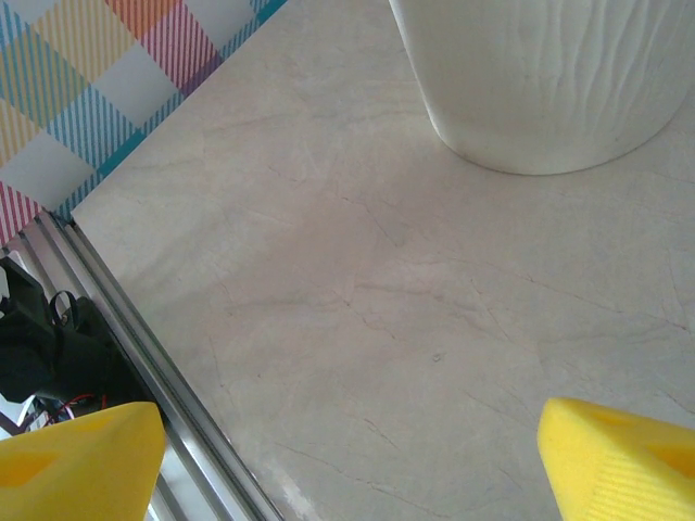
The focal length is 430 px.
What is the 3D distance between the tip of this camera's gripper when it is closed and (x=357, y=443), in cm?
24.2

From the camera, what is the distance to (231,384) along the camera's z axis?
37.3 cm

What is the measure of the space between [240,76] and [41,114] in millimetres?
262

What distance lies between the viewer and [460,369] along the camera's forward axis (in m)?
0.312

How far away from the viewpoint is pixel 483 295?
13.02 inches

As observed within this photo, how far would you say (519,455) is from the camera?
275 mm

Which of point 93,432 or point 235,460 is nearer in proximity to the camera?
point 93,432

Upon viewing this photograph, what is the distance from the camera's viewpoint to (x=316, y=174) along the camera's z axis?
1.484 feet

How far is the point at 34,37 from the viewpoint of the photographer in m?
0.508

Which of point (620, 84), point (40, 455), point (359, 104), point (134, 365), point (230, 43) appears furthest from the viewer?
point (230, 43)

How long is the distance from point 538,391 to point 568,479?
228mm

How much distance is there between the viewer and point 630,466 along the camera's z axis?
65 millimetres

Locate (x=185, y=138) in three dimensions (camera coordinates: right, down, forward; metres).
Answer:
(-0.210, -0.165, 0.567)

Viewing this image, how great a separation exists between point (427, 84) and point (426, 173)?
84mm

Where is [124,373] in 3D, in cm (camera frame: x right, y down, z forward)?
(-21.1, 10.8, 40.9)

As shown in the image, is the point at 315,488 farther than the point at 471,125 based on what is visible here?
No

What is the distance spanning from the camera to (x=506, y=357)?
1.000 feet

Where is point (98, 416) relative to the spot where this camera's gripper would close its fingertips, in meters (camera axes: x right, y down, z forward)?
(-0.050, -0.004, -0.009)

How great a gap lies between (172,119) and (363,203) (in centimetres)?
35.1

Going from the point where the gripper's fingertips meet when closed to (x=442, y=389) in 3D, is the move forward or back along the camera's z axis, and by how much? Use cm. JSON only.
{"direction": "forward", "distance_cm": 21.7}

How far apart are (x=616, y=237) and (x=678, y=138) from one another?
101mm

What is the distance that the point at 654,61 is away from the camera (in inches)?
9.80

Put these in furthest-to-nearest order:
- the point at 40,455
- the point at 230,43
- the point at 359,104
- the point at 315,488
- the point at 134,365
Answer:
1. the point at 230,43
2. the point at 359,104
3. the point at 134,365
4. the point at 315,488
5. the point at 40,455

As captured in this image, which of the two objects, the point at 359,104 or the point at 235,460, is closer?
the point at 235,460

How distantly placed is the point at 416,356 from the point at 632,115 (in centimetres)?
22.7

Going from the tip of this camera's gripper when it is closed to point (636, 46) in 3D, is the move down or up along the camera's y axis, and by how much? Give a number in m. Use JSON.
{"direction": "up", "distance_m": 0.156}

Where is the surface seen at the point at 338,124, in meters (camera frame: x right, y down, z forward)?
(-0.005, -0.154, 0.475)
